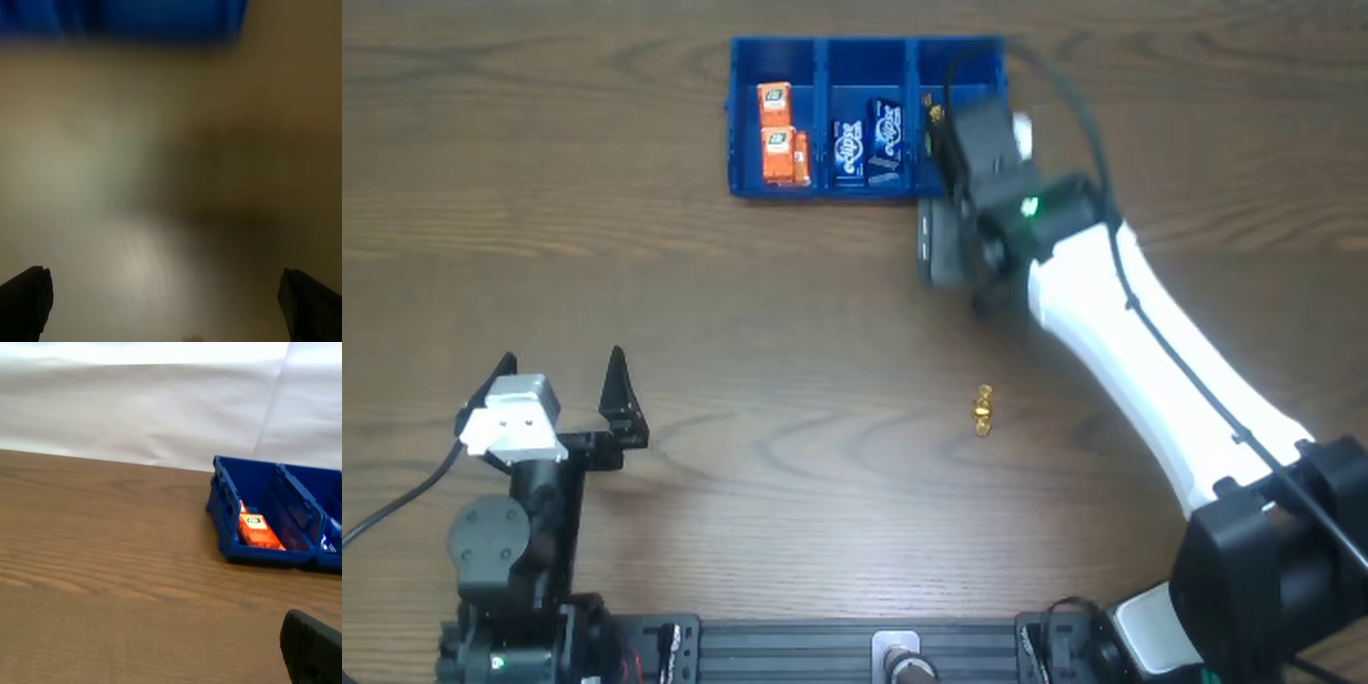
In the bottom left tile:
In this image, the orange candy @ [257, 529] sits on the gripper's right.
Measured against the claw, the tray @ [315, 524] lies right.
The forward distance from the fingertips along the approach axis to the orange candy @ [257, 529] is 28 cm.
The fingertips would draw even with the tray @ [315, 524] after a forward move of 25 cm.
